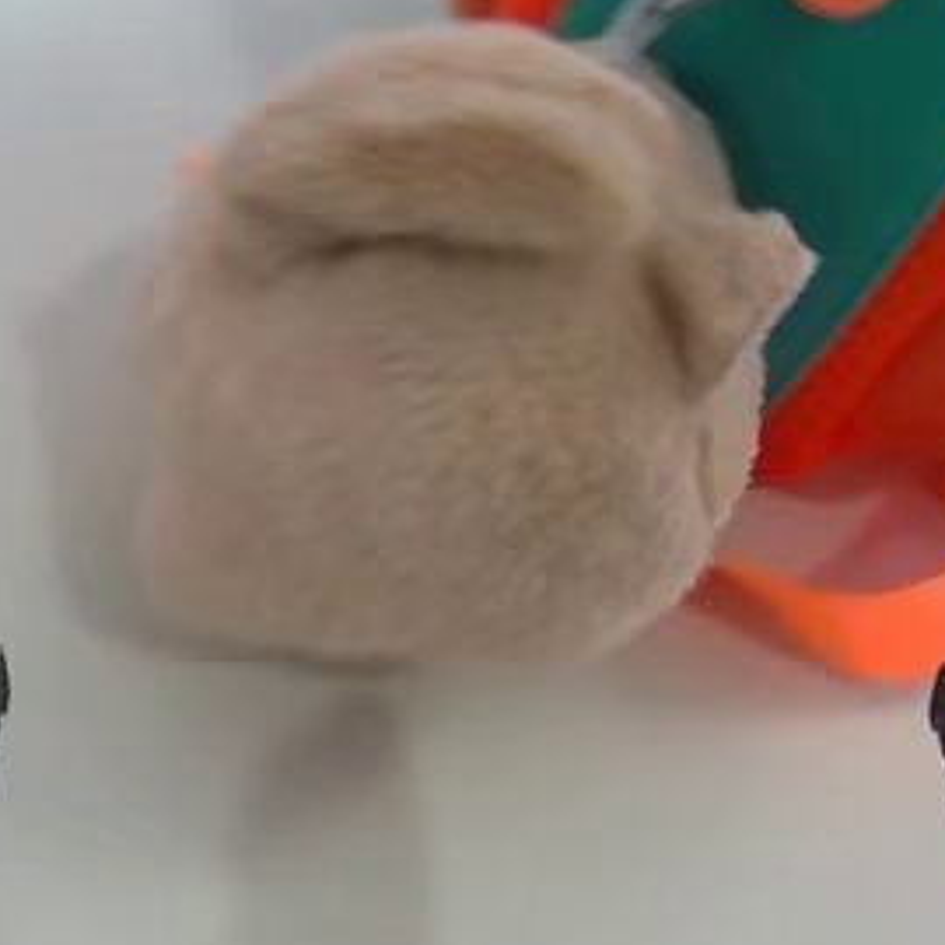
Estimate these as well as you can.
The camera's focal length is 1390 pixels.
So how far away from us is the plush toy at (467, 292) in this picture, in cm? 12.6 cm
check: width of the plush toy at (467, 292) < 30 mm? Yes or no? no
